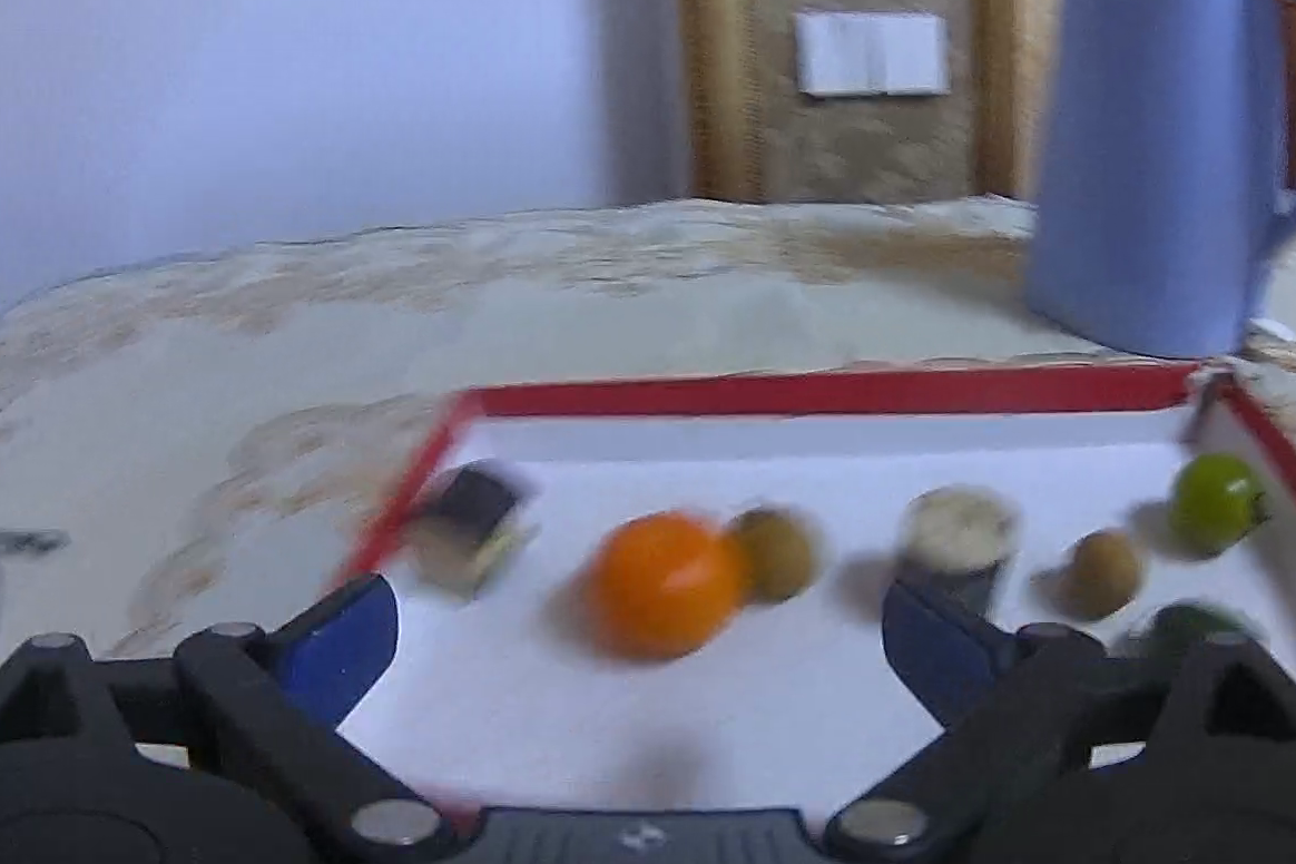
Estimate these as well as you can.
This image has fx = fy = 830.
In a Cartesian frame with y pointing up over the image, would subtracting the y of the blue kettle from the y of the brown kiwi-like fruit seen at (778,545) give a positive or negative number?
Negative.
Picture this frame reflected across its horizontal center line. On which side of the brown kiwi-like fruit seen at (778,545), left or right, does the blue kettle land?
Right.
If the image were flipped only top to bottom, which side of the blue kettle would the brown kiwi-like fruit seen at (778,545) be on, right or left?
Left.
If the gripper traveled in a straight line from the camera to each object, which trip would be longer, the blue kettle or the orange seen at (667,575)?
The blue kettle.
